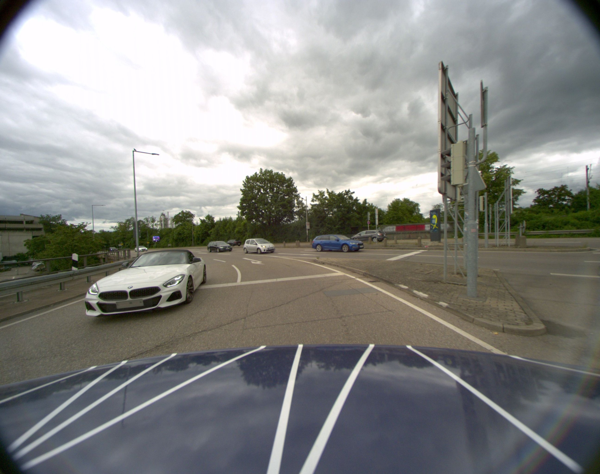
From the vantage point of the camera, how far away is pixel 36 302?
6.18 m

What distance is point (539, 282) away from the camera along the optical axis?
5.86m

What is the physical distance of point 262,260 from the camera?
14848 millimetres

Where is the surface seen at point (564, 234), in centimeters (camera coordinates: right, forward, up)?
(2400, 1924, 49)

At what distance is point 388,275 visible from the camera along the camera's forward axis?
7028 mm

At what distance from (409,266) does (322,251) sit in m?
9.80

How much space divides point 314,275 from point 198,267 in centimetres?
412

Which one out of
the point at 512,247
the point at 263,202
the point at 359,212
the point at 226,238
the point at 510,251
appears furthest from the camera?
the point at 226,238

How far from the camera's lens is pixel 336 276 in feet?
25.0

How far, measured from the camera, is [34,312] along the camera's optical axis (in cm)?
538

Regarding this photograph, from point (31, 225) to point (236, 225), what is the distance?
8215cm

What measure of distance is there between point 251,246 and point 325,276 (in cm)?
1409

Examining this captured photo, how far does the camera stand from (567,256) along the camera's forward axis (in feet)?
30.5

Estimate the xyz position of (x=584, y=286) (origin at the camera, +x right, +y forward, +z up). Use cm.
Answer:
(708, 527, -119)

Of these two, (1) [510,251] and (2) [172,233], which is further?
(2) [172,233]

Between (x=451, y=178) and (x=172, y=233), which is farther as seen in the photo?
(x=172, y=233)

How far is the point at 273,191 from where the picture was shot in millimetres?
42731

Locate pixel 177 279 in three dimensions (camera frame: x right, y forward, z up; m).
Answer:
(-2.88, 4.90, -0.93)

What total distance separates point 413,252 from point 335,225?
2280 cm

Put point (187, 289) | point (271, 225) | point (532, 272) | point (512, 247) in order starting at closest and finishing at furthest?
point (187, 289) → point (532, 272) → point (512, 247) → point (271, 225)

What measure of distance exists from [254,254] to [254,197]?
2372 cm

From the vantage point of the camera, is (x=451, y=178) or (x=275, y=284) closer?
(x=451, y=178)

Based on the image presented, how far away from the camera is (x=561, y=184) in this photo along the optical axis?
32.0 m
